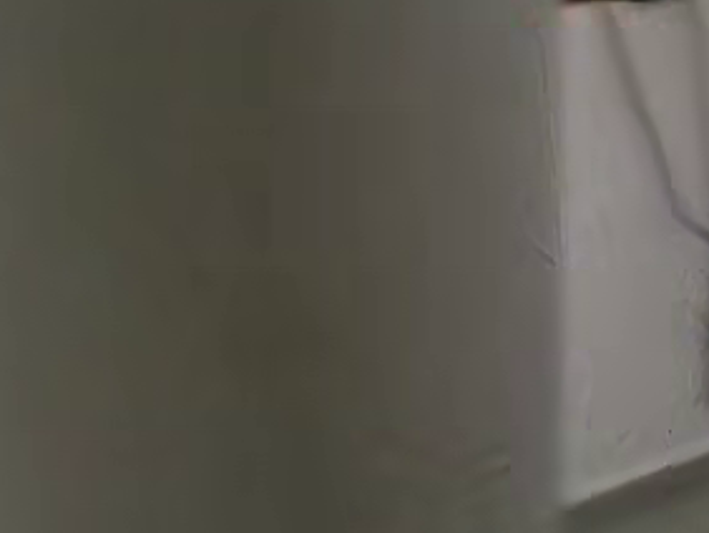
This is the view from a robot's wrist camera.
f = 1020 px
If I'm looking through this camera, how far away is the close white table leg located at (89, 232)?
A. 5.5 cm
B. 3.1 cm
A
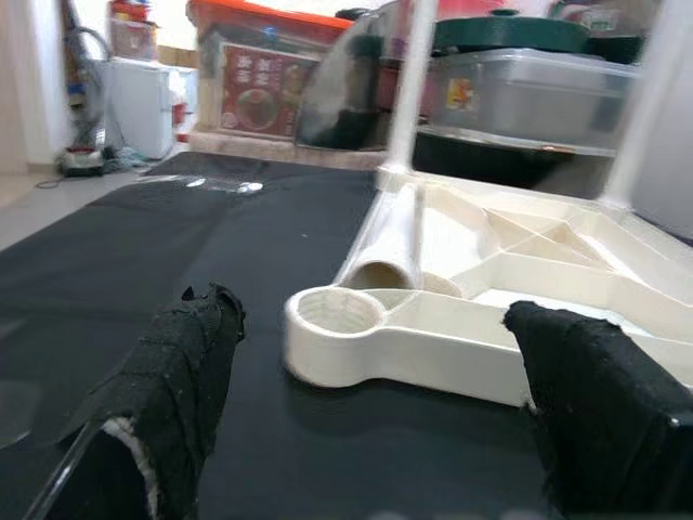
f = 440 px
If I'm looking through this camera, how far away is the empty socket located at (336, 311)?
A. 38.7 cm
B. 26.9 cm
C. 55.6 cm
B
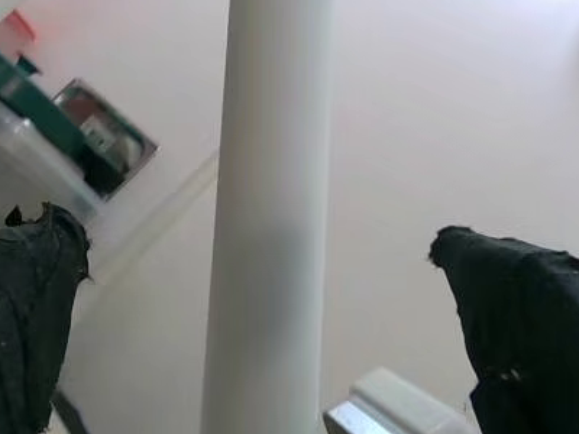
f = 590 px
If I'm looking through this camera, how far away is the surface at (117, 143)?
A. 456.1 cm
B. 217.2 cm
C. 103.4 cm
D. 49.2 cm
C
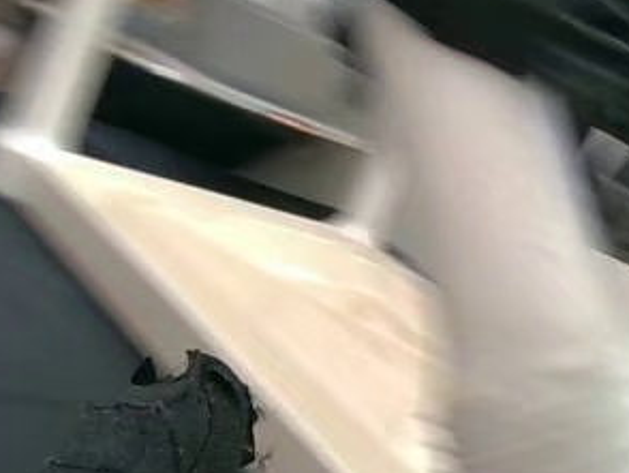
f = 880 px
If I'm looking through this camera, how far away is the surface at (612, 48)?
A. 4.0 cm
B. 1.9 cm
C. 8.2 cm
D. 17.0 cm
D
